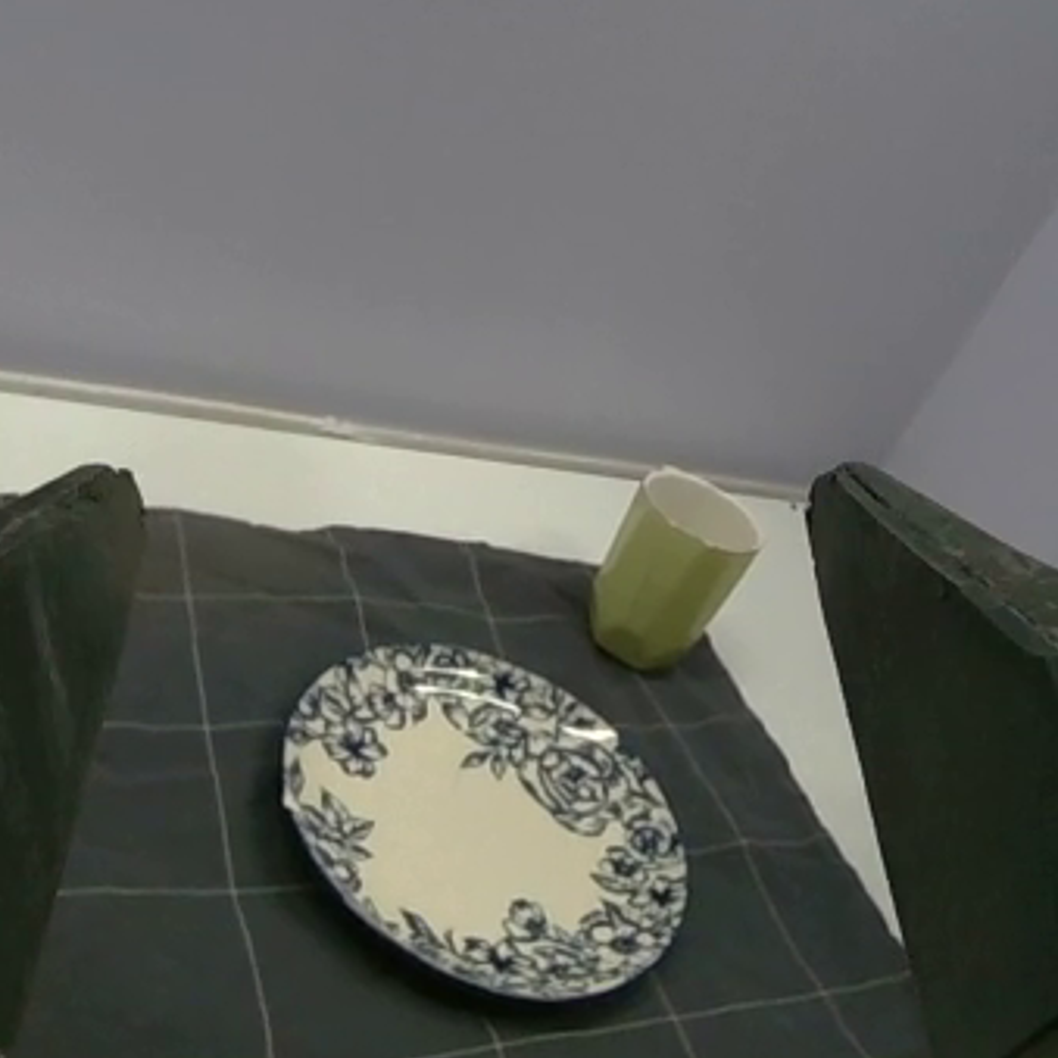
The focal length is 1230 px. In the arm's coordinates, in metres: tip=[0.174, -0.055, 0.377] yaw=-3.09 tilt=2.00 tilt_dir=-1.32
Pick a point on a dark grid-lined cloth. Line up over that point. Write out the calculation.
Dark grid-lined cloth: pixel (198, 953)
Where the gripper would land: below the image
Gap right in the image ≈ 0.021 m
Gap up in the image ≈ 0.214 m
Image right, in the arm's axes = (cos(yaw), sin(yaw)) = (cos(-3.09), sin(-3.09)) = (-0.999, -0.052)
Image up, in the arm's axes = (-sin(yaw), cos(yaw)) = (0.052, -0.999)
Move = gap right × image right + gap up × image up = 0.021 × (-0.999, -0.052) + 0.214 × (0.052, -0.999) = (-0.010, -0.215) m
Goal = tip + move = (0.174, -0.055) + (-0.010, -0.215) = (0.164, -0.270) m
Length of the move = √((-0.010)² + (-0.215)²) = 0.215 m
Lined up before the move (within 0.02 m)? 0.215 ≥ 0.02, so no
